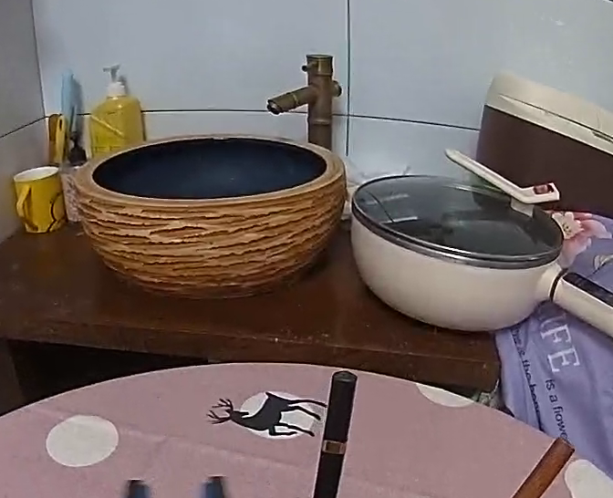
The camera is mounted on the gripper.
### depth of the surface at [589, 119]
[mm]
768 mm.

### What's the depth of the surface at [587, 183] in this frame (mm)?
766 mm.

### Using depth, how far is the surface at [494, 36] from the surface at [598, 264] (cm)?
48.2 cm.

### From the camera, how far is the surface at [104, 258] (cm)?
71.3 cm.

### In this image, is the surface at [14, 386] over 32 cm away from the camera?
Yes.

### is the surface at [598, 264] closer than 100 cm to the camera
Yes.

